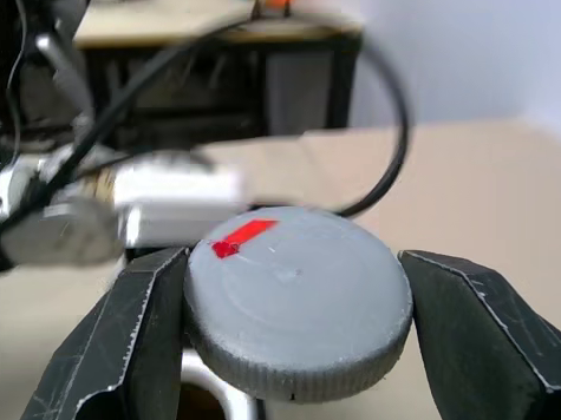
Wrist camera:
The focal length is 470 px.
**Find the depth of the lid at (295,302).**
0.091m

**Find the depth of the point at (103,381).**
0.059m

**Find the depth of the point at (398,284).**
0.097m

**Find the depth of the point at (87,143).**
0.209m

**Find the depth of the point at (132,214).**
0.208m

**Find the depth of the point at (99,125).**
0.209m

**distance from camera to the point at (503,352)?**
0.066m

